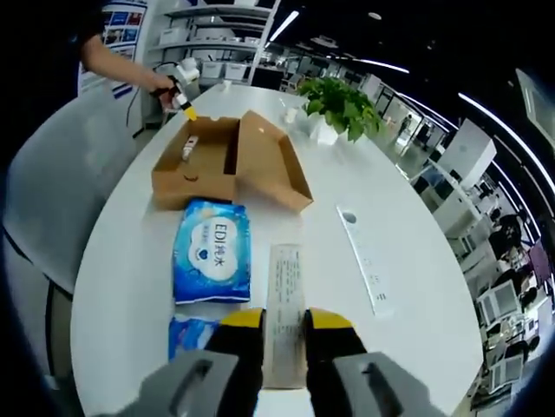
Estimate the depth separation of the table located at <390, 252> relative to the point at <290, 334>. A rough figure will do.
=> 0.31 m
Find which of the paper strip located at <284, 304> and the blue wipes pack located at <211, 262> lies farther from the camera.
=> the blue wipes pack
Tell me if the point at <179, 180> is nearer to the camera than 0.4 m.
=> yes
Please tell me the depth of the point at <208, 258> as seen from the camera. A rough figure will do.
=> 0.24 m
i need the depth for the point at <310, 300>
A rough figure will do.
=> 0.28 m
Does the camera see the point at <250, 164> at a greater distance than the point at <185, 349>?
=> yes
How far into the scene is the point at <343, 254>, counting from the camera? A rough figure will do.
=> 0.36 m
